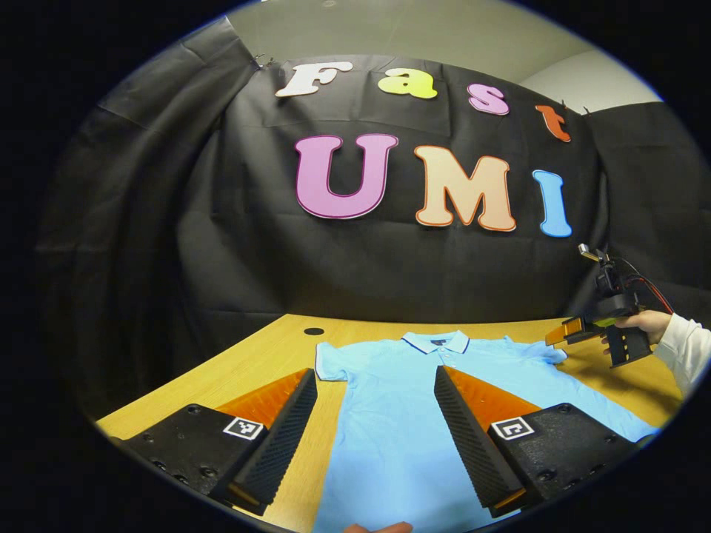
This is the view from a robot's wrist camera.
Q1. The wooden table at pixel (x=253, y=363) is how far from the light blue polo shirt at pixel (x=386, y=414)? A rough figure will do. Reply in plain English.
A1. The segment joining the light blue polo shirt at pixel (x=386, y=414) and the wooden table at pixel (x=253, y=363) has a length of 268 millimetres.

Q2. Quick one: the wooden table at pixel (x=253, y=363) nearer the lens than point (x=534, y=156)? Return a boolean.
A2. True

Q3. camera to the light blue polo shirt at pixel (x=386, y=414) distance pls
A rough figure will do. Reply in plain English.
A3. The depth of the light blue polo shirt at pixel (x=386, y=414) is 254 millimetres.

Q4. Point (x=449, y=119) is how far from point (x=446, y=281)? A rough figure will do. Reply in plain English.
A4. The straight-line distance between point (x=446, y=281) and point (x=449, y=119) is 642 millimetres.

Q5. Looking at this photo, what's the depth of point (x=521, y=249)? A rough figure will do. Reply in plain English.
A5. The depth of point (x=521, y=249) is 608 millimetres.

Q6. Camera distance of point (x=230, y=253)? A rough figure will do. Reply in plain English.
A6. In camera coordinates, point (x=230, y=253) has a depth of 670 millimetres.

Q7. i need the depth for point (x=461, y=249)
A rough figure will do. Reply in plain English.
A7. Along the camera's viewing axis, point (x=461, y=249) is 633 millimetres out.

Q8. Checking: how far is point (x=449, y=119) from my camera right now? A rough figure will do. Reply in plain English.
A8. From where the picture was taken, point (x=449, y=119) is about 630 millimetres away.

